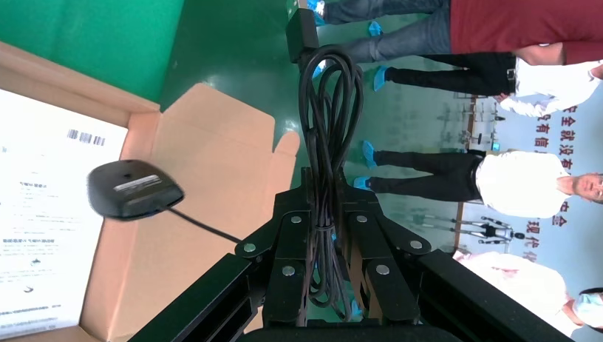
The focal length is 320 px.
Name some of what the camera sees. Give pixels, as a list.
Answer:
- mouse (131,187)

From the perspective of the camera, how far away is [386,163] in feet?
6.82

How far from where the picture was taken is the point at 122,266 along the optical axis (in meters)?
0.31

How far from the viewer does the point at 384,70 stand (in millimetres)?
2124

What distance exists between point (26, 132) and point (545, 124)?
17.011 ft

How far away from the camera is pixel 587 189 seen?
4.648 ft

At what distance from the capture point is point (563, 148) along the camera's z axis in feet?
13.26

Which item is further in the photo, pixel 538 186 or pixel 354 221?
pixel 538 186

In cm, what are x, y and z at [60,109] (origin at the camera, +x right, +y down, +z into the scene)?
(-23.0, -5.9, 30.6)

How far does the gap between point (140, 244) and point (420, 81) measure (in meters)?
2.03

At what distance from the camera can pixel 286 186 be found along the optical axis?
0.45 metres

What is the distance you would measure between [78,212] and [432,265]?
353 mm

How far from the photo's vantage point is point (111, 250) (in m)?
0.33

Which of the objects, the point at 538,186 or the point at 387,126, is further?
the point at 387,126

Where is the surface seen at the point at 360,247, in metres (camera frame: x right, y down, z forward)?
(0.018, 0.023, 0.098)

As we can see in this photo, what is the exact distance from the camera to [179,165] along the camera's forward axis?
0.34m

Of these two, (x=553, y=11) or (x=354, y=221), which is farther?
(x=553, y=11)

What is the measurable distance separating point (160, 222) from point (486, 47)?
4.157ft
